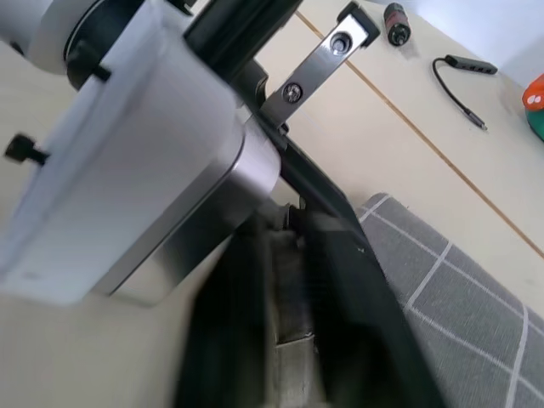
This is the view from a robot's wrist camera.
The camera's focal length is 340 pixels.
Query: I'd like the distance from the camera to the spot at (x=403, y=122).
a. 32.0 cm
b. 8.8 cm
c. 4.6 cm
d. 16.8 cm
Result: a. 32.0 cm
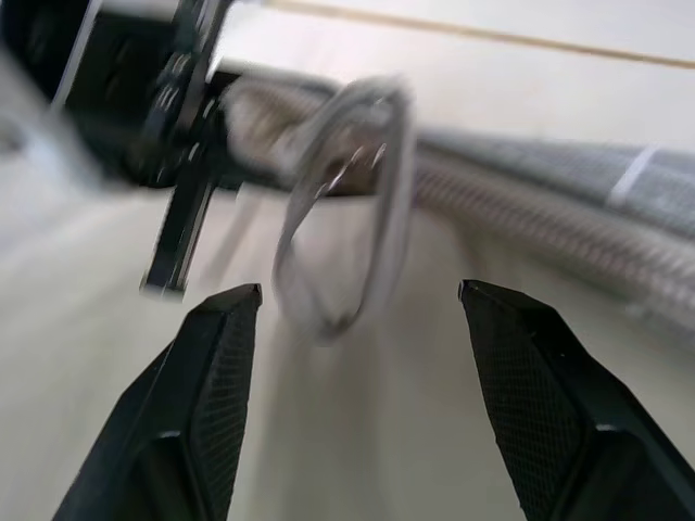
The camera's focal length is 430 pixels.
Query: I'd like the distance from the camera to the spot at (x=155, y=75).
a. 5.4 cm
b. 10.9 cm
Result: b. 10.9 cm
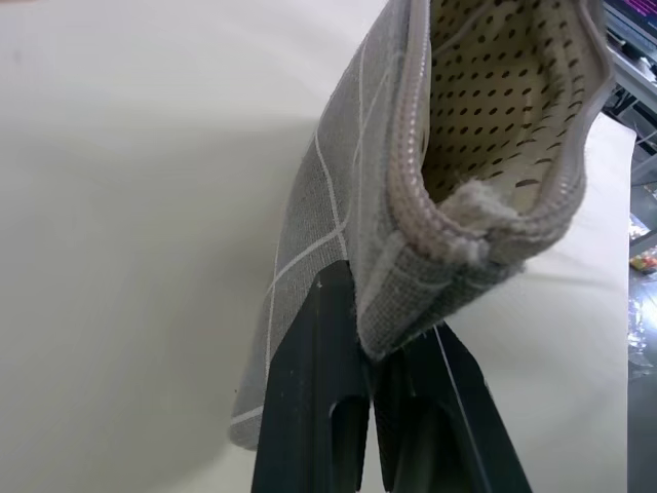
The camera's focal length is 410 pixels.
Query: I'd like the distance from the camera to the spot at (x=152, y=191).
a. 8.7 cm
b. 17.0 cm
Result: b. 17.0 cm
